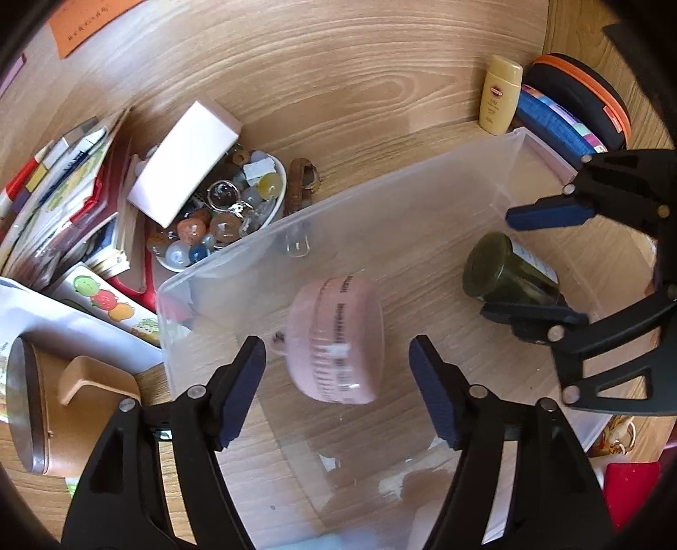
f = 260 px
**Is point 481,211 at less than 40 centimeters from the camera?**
Yes.

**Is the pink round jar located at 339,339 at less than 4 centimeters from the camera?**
No.

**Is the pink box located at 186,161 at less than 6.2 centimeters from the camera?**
No.

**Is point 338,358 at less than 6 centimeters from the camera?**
No.

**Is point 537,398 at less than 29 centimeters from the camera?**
Yes.

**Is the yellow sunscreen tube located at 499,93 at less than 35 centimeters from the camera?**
Yes.

